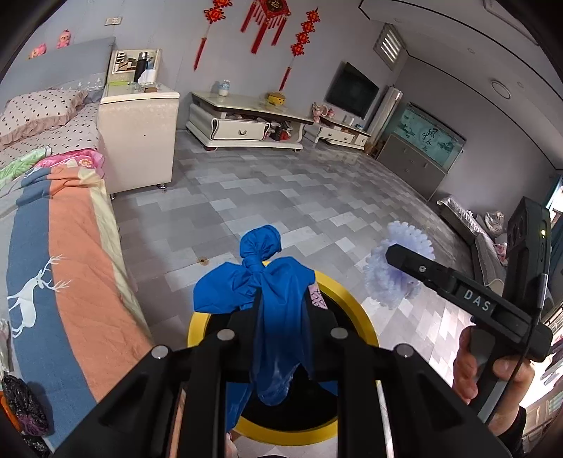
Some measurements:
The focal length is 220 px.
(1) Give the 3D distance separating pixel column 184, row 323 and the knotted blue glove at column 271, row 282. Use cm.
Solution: 75.5cm.
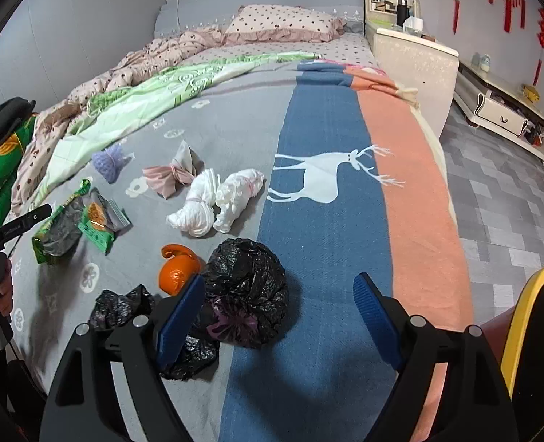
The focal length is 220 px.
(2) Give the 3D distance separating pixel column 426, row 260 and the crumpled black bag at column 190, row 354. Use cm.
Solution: 22.6cm.
